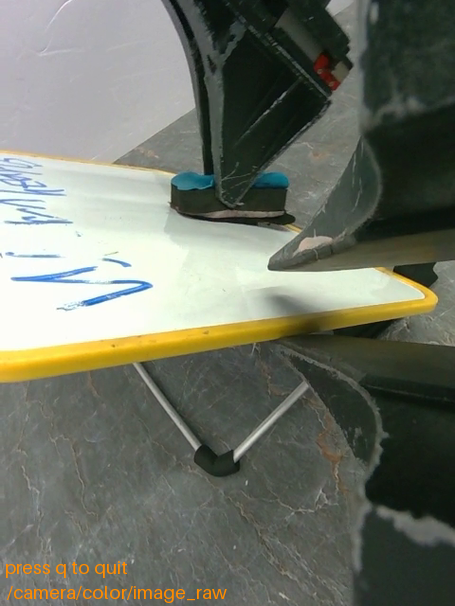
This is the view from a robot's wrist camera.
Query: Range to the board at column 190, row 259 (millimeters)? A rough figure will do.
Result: 169
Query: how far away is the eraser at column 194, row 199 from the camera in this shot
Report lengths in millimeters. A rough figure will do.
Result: 236
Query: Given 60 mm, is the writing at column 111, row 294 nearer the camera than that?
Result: No.
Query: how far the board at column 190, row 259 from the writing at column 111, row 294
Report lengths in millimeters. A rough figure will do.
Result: 52
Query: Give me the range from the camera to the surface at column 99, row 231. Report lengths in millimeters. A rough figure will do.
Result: 182
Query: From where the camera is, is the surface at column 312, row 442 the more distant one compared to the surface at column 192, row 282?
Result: Yes.
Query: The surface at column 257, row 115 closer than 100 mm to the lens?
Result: No.
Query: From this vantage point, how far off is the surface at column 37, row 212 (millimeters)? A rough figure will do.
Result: 192
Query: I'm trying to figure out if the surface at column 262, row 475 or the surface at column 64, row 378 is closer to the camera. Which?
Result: surface at column 262, row 475
